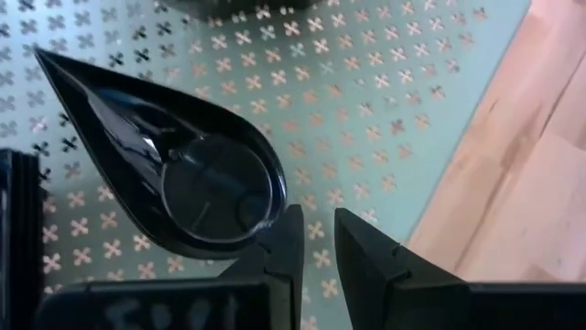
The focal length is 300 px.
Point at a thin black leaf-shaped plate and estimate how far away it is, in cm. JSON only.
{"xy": [186, 159], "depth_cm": 10.3}
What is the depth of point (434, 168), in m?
0.125
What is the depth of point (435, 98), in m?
0.132
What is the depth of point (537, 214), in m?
0.280
